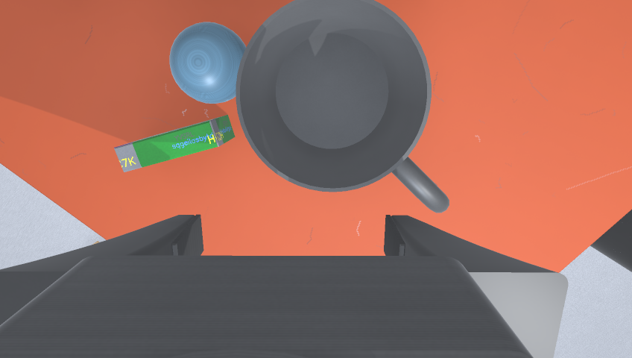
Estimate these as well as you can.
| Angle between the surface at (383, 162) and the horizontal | 86 deg |
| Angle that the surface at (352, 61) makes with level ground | 0 deg |
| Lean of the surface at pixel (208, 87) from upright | 53 deg |
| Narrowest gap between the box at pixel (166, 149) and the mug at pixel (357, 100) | 2.5 cm |
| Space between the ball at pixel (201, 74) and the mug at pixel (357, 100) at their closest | 0.9 cm |
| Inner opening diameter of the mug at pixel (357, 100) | 7.3 cm |
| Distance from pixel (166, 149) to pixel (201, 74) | 4.3 cm |
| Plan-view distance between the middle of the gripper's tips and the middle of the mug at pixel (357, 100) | 6.0 cm |
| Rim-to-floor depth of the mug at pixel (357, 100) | 6.5 cm |
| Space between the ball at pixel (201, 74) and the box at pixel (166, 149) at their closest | 0.7 cm |
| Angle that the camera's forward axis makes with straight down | 15 deg |
